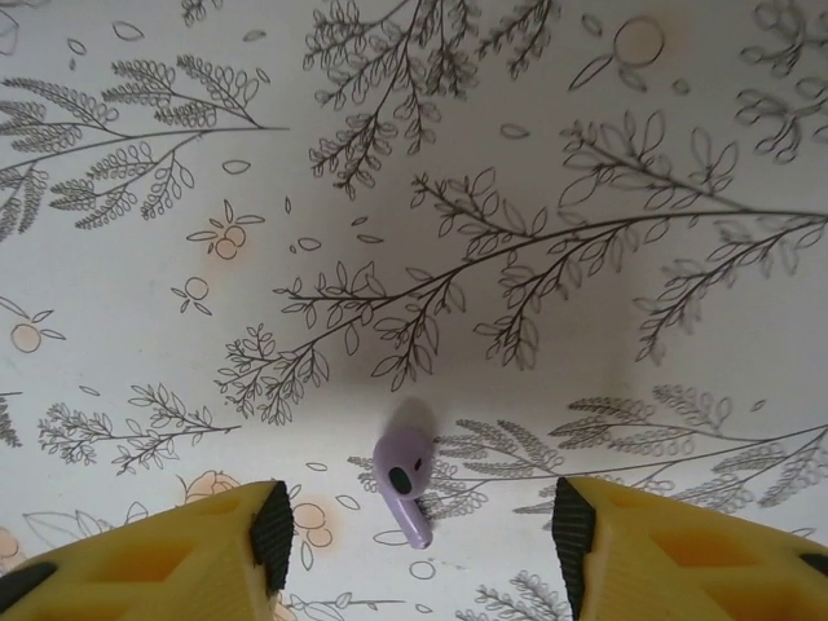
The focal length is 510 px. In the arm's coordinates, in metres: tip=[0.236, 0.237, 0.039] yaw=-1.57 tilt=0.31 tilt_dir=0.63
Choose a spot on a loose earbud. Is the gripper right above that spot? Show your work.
Loose earbud: at (404, 483)
Spot straight below the gripper: (440, 449)
Gap right in the picture ≈ -0.006 m
Gap up in the picture ≈ -0.003 m
Picture right, in the arm's axes = (cos(yaw), sin(yaw)) = (cos(-1.57), sin(-1.57)) = (0.001, -1.000)
Picture up, in the arm's axes = (-sin(yaw), cos(yaw)) = (1.000, 0.001)
Move = gap right * picture right + gap up * picture up = -0.006 * (0.001, -1.000) + (-0.003) * (1.000, 0.001) = (-0.003, 0.006) m
Target = tip + move = (0.236, 0.237) + (-0.003, 0.006) = (0.233, 0.243) m
Distance to move = sqrt((-0.003)^2 + 0.006^2) = 0.007 m
Lined up (within 0.02 m)? 0.007 < 0.02, so yes
